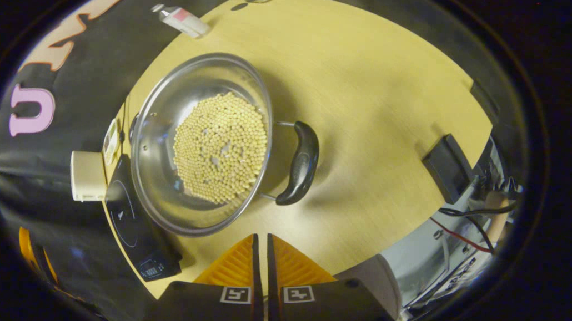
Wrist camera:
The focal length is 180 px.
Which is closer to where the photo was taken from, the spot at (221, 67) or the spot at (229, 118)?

spot at (221, 67)

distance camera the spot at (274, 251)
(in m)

0.11

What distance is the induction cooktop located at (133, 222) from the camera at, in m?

0.26

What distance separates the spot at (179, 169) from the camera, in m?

0.27

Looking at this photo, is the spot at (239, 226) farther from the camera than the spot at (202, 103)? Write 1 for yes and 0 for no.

0

